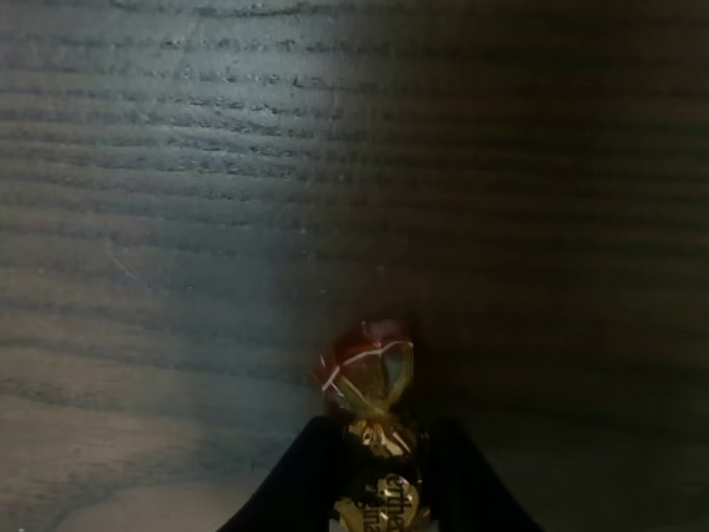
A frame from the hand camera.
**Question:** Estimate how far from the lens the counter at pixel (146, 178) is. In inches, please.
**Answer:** Around 3 inches.

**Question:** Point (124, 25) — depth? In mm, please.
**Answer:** It's 79 millimeters away.

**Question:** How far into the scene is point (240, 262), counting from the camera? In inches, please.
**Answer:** Depth: 4 inches.

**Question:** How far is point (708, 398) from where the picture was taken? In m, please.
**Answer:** I'd estimate 0.09 meters.

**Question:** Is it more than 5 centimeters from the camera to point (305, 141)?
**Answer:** yes

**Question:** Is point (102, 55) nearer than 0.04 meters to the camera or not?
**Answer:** no

